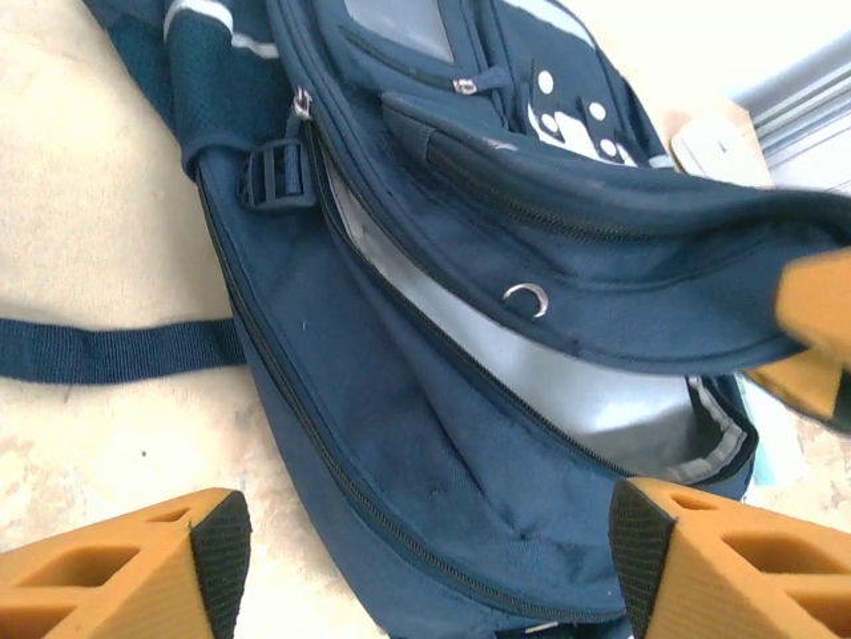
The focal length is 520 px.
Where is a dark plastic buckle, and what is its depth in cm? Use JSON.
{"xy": [275, 183], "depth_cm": 21.3}
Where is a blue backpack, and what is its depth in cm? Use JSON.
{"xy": [500, 316], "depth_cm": 18.4}
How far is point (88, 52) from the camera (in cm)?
26.7
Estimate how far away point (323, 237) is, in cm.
22.2
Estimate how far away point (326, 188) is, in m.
0.211
